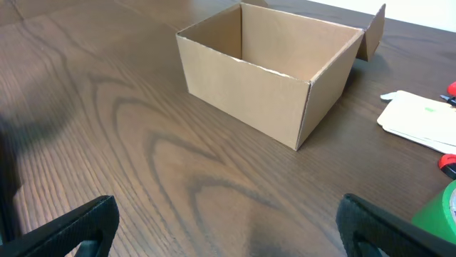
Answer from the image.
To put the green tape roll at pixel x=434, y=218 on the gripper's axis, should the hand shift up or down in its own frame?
down
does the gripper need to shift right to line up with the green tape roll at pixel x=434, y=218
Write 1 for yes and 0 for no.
1
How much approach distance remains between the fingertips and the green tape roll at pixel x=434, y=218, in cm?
6.4
